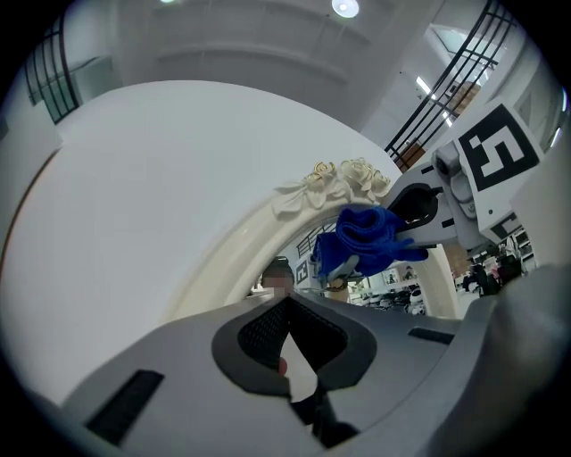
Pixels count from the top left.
Question: I want to know how far the point at (240, 261) is from the camera. Answer in a sentence.
Answer: It's roughly 9.7 cm from the lens.

Question: Compute the depth of the point at (273, 206) in camera coordinates. Tell me briefly.
Answer: Depth: 12.6 cm.

Question: From the point at (405, 186), how far is the point at (223, 242)? Tell me briefly.
Answer: ~20.5 cm

Question: Distance of the point at (223, 242) from the lens? Answer in a sentence.
Answer: It's roughly 10.1 cm from the lens.

